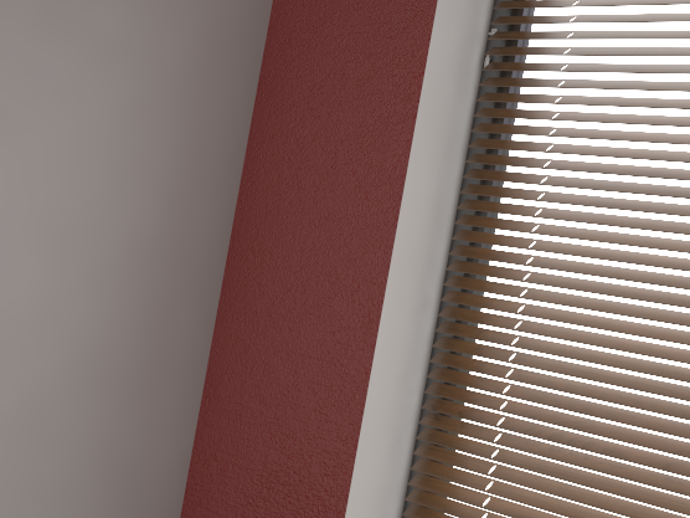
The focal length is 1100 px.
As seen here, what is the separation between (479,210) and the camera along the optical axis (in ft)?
7.97

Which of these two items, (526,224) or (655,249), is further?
(526,224)

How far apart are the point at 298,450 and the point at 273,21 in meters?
1.03

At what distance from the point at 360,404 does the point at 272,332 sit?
0.31 m

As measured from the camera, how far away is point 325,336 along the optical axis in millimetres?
2449

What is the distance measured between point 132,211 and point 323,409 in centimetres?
61

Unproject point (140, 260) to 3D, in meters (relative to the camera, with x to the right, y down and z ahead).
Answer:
(-0.46, 0.00, 2.49)

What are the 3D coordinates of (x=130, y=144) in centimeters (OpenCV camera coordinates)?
(-47, -25, 243)

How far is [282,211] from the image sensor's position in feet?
8.48

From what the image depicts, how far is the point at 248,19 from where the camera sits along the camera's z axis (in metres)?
2.64

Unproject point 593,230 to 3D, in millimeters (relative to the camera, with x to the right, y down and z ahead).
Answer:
(517, -59, 2275)

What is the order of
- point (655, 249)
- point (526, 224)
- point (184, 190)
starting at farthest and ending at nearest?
1. point (184, 190)
2. point (526, 224)
3. point (655, 249)

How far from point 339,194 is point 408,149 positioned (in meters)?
0.21

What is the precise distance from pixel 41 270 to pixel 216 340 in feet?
1.71

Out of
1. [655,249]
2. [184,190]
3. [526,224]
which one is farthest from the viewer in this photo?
[184,190]

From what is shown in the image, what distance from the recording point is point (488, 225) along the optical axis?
2416mm

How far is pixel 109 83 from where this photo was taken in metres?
2.37

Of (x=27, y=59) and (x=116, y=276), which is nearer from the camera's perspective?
(x=27, y=59)

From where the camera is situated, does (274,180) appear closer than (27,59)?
No

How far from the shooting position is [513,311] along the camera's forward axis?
235 centimetres

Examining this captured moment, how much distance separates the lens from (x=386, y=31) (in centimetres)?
245

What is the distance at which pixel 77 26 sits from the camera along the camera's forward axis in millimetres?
2290

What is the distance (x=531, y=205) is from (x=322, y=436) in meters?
0.69
